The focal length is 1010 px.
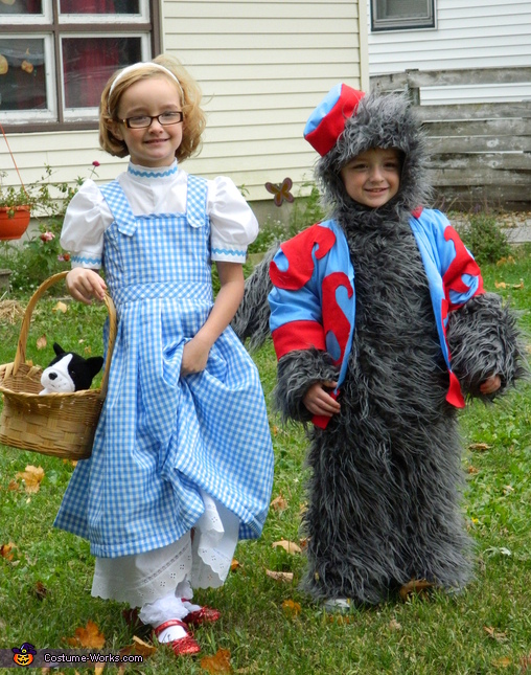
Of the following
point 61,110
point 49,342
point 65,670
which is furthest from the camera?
point 61,110

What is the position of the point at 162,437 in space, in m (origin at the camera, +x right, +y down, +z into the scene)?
(-0.32, 0.31, 3.16)

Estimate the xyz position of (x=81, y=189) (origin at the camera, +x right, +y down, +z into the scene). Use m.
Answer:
(-0.61, -0.49, 3.34)

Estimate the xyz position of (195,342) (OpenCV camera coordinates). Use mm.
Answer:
(-223, 17, 3246)

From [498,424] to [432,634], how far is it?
2423mm

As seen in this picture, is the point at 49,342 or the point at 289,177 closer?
the point at 49,342

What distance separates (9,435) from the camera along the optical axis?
3.17 meters

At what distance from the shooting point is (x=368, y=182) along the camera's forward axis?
3393 mm

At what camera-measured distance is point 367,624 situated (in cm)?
340

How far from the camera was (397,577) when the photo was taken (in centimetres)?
358

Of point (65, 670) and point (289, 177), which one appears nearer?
point (65, 670)

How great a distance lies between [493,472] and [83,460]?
2.35 meters

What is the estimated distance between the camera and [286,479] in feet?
16.0

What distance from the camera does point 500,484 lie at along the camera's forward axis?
4.75 meters

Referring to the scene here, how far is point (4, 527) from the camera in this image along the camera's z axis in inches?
172

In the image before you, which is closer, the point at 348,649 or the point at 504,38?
the point at 348,649

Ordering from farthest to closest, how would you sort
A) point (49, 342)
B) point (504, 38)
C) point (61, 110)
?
point (504, 38) → point (61, 110) → point (49, 342)

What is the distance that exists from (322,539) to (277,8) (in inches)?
312

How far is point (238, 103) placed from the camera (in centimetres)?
1017

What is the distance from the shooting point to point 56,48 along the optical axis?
353 inches

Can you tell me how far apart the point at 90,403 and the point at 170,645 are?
0.82m

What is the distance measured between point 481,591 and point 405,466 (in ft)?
1.80

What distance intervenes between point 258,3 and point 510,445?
6490 millimetres
